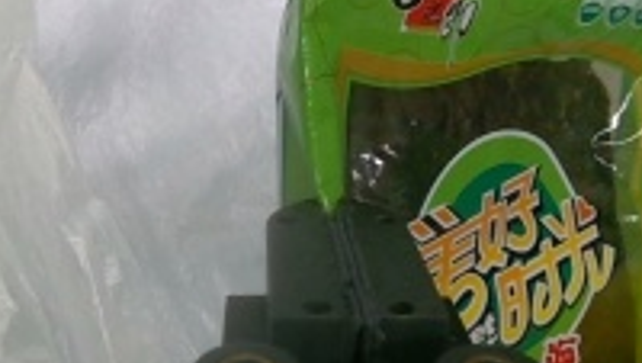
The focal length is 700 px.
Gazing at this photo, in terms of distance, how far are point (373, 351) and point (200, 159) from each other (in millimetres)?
134

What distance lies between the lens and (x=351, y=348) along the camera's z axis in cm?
7.7

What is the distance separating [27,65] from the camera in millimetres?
195

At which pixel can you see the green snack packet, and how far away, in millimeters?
(499, 152), 124 millimeters

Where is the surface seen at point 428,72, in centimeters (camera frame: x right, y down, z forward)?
(1.7, -1.8, 11.6)

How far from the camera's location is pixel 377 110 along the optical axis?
114mm

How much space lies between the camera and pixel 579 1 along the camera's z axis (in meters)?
0.122

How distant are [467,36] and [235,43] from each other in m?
0.123

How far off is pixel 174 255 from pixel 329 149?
0.283 feet

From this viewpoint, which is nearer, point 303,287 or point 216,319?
point 303,287

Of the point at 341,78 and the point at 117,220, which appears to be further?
the point at 117,220

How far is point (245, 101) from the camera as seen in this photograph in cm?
21.5

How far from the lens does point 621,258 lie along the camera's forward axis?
0.146 metres

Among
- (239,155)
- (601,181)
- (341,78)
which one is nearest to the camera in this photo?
(341,78)

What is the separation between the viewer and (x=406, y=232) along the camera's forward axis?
0.095 metres

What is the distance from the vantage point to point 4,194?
0.572ft

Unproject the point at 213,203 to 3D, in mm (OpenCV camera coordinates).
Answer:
(-30, 6, 193)

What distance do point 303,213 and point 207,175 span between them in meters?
0.101
